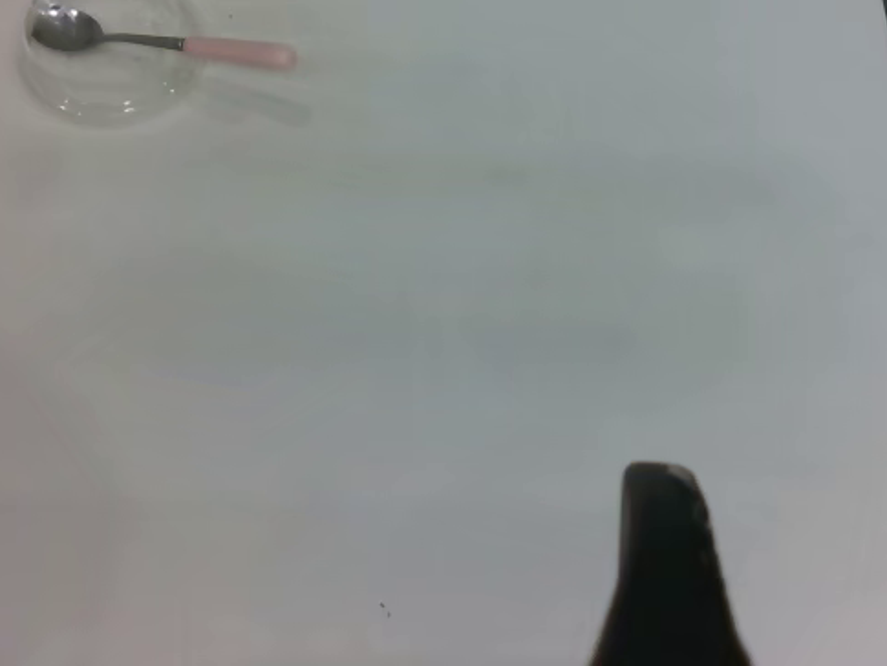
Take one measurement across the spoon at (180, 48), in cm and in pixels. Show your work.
Physical span: about 12.8 cm
Opposite edges: (34, 22), (289, 69)
Apparent span = sqrt((289 - 34)^2 + (69 - 22)^2) = 259 px
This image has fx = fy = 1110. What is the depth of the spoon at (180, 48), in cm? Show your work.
Depth = focal length * physical span / apparent span = 1110 * 12.8 / 259 = 54.9 cm
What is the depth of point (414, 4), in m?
0.579
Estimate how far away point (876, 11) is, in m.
0.593
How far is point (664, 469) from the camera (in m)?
0.468
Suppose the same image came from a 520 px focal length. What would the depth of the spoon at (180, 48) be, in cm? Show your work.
Depth = focal length * physical span / apparent span = 520 * 12.8 / 259 = 25.7 cm
